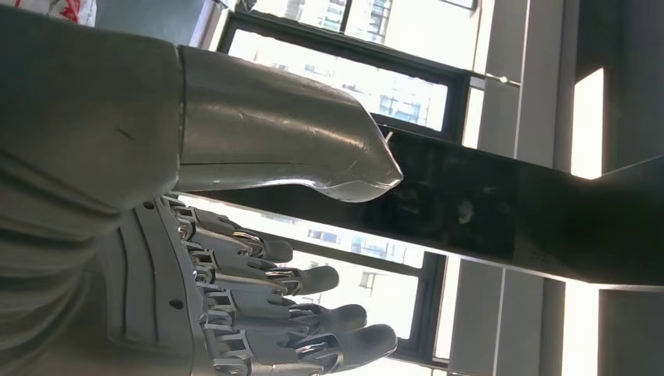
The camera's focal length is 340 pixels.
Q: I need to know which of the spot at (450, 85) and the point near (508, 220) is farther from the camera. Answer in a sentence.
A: That would be the spot at (450, 85).
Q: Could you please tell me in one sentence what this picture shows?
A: A grey robotic hand with metal-jointed fingers is seen up close, with a long dark bar and bright windows behind it.
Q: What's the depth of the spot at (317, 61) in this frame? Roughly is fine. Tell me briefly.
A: Maybe 10 ft.
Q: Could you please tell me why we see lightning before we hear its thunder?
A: Light travels through air much faster than sound does.
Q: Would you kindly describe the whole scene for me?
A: A grey mechanical hand fills the left side of the view, with its large thumb above four smaller fingers that have shiny metal joints. A long, dark, glossy bar stretches from behind the thumb toward the right. Behind it are dark-framed windows with buildings outside, and bright strips of light on the right, all appearing tilted.
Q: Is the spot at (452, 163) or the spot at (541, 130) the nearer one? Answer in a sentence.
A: The spot at (452, 163) is the nearer one.
